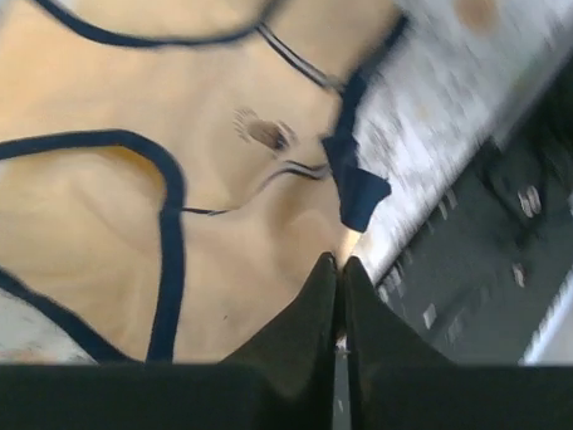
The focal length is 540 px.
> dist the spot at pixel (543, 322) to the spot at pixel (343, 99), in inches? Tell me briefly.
Estimated: 8.5 in.
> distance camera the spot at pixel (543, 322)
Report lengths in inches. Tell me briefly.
Around 14.7 in.
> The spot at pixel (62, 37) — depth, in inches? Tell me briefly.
11.5 in or so.
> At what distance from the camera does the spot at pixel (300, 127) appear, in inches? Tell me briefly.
Looks like 13.0 in.
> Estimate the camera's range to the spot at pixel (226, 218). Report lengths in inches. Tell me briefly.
Approximately 12.3 in.
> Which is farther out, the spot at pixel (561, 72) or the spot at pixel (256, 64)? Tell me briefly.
The spot at pixel (561, 72), I'd say.
